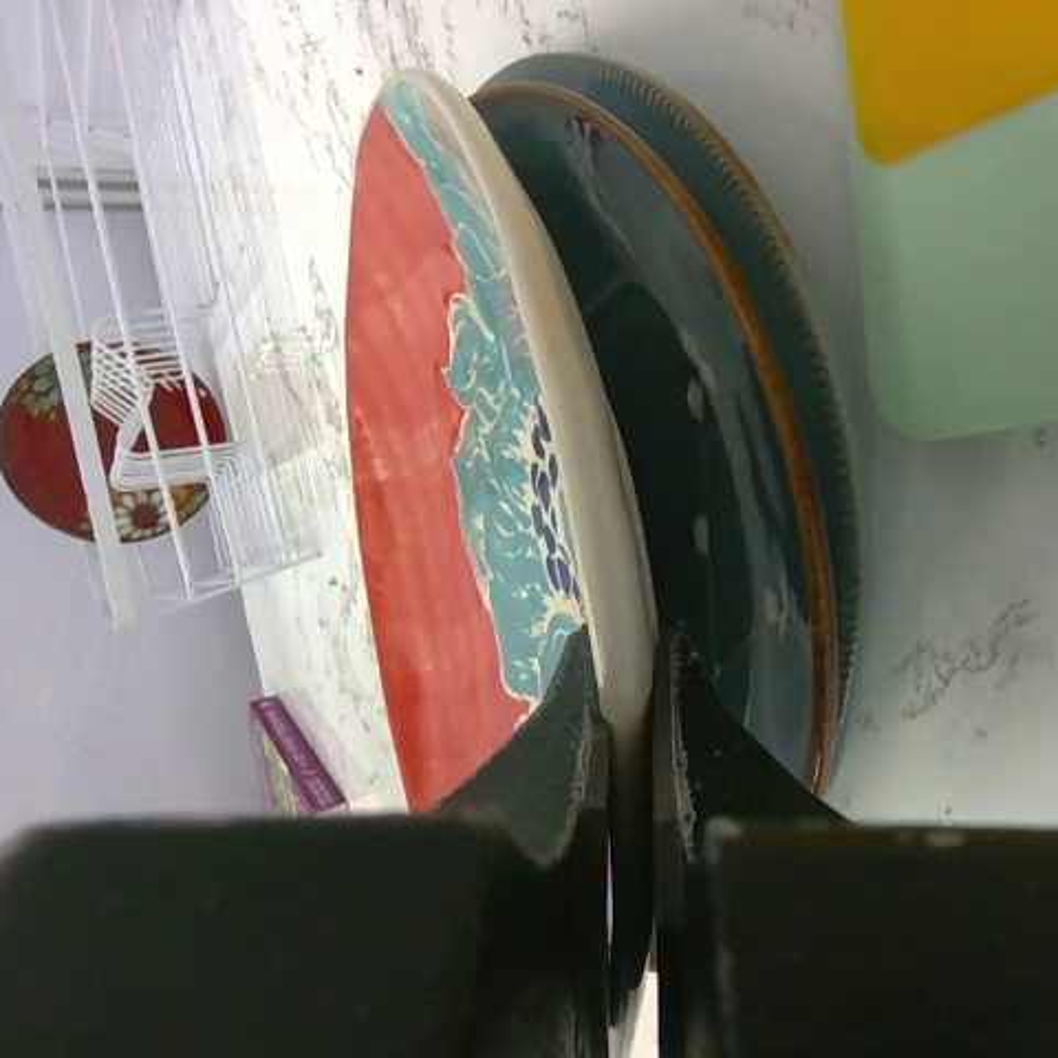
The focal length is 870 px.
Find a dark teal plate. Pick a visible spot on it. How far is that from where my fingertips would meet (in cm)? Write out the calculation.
Where the fingertips would meet: at (637, 651), depth ≈ 14.9 cm
Dark teal plate: at (699, 395), depth ≈ 14.9 cm
Ahead = object depth − fingertip depth = 14.9 − 14.9 = 0.0 cm
Right of the fingertips ≈ 1.1 cm
Down from the fingertips ≈ -4.4 cm
Straight-line distance = √(ahead² + right² + down²) = √(0.0² + 1.1² + (-4.4)²) = 4.5 cm
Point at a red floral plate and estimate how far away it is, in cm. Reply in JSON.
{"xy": [38, 463], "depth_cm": 65.5}
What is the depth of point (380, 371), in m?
0.254
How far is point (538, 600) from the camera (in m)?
0.189
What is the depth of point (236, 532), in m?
0.748
